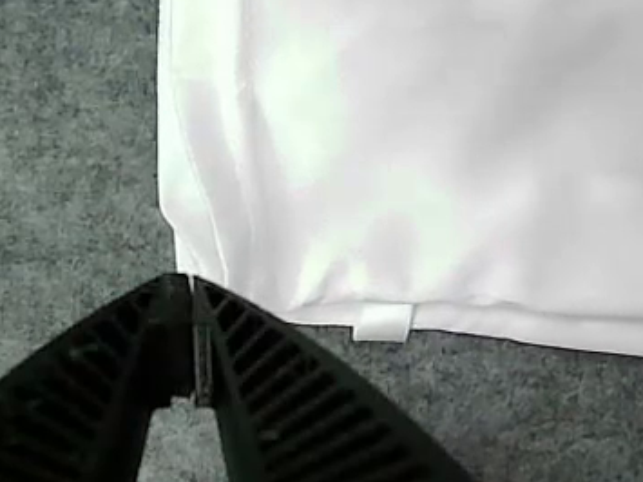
### The white shirt located at (479, 46) is how far from the camera, in cm?
20.7

### Pixel (464, 323) is how far from the camera, in cm?
22.6

### Pixel (442, 417) is how far from the camera, in cm?
24.2

### Pixel (299, 33) is how far from the camera, in cm?
20.2

### Pixel (350, 452) is how far from the camera, in cm?
9.5

### Pixel (564, 227) is how far from the camera, in cm?
21.8

